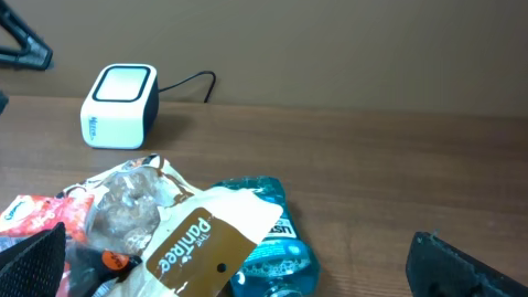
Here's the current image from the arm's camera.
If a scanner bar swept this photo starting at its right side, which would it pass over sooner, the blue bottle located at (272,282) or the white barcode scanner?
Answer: the blue bottle
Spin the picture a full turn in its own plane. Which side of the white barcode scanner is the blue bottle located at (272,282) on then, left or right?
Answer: right
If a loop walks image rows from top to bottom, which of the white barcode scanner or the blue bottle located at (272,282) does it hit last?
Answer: the blue bottle
